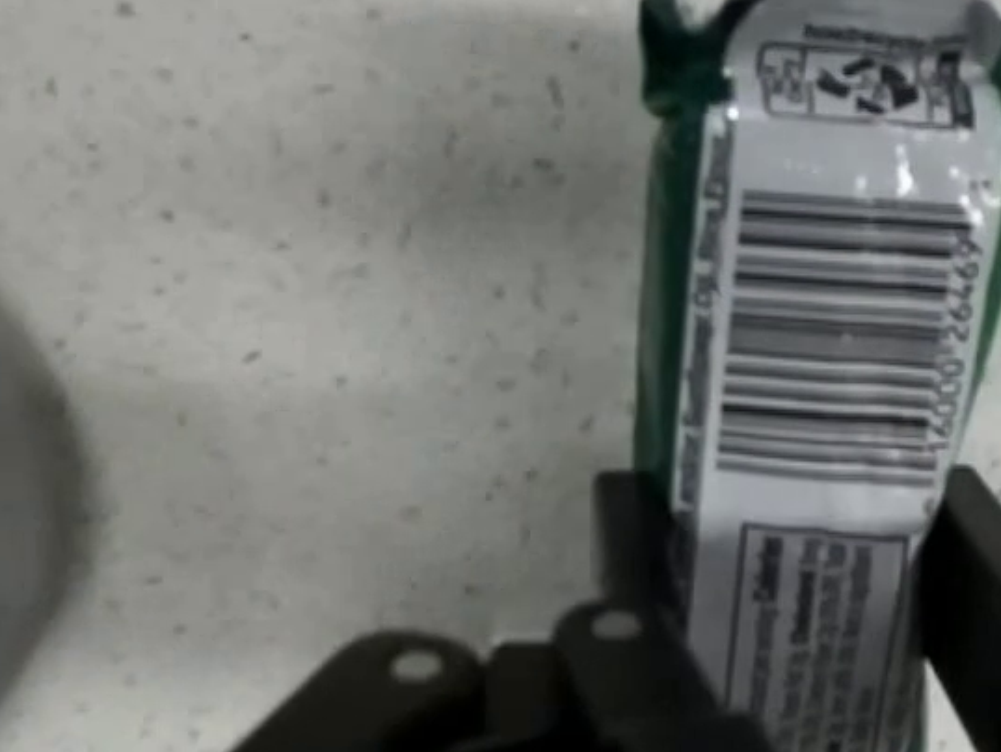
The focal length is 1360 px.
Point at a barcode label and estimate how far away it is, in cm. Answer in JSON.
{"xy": [856, 270], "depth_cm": 14.0}
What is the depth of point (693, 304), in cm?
14.4
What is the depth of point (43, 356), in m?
0.228
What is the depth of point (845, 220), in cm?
13.8
